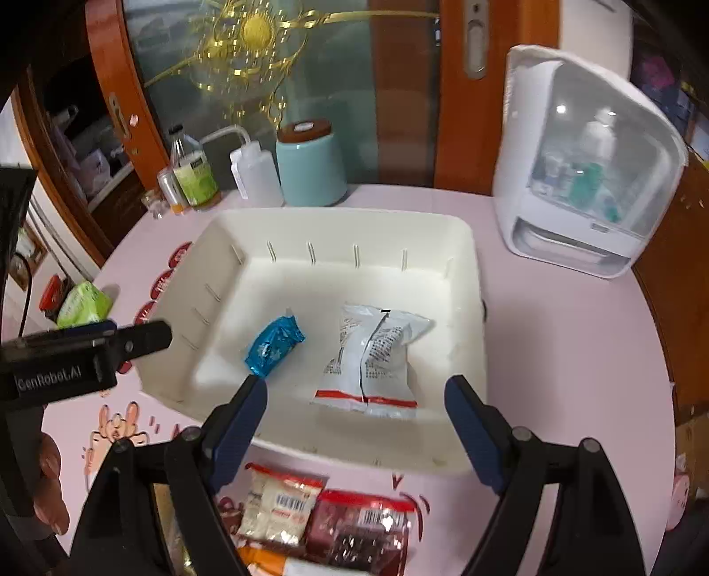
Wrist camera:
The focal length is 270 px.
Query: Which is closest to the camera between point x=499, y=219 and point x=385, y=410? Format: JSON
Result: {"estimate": "point x=385, y=410"}
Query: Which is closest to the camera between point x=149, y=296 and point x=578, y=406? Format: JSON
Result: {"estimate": "point x=578, y=406"}
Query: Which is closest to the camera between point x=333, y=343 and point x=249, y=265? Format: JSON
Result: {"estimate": "point x=333, y=343"}
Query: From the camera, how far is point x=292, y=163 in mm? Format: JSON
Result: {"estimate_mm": 362}
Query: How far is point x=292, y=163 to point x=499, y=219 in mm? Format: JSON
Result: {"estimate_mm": 324}
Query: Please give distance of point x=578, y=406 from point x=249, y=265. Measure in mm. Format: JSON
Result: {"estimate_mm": 468}
